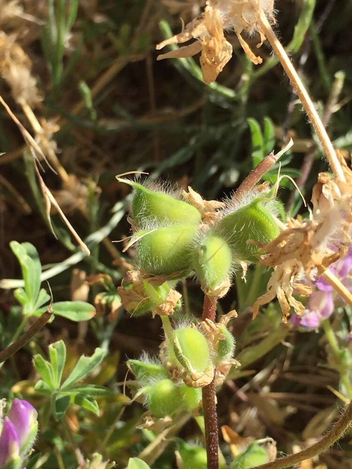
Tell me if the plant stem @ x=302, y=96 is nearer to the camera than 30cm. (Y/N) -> Y.
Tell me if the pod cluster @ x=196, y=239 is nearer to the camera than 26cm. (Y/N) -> Y.
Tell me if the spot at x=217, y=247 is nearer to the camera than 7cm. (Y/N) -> N.
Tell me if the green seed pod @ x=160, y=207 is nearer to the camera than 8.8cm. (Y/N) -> N.
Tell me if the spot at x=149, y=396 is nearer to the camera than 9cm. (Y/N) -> N.
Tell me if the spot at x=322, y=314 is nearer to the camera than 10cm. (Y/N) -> N.
